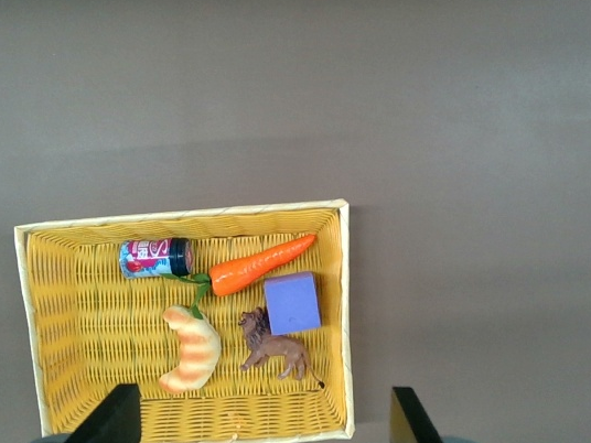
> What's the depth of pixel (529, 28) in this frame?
54.4 cm
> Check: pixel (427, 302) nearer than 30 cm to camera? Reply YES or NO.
NO
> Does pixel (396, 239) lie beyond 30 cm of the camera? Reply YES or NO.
YES
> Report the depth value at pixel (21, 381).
57.3 cm
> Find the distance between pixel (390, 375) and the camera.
56.7 cm
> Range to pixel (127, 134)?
55.5 cm
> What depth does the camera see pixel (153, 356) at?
56.4 cm
